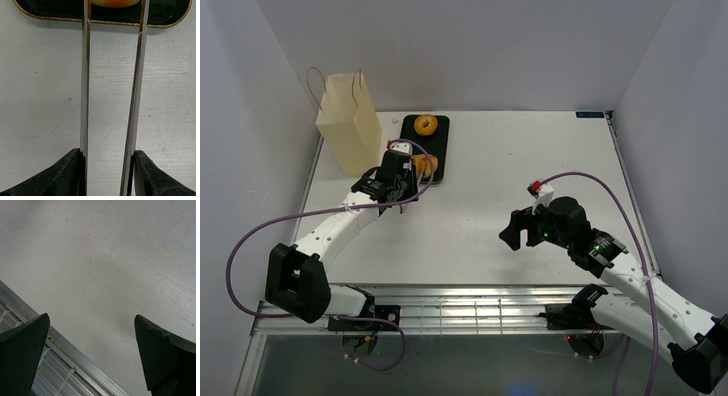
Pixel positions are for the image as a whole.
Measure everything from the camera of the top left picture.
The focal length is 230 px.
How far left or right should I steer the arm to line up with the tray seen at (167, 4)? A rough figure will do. 6 cm right
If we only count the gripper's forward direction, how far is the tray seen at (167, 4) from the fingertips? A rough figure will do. 18 cm
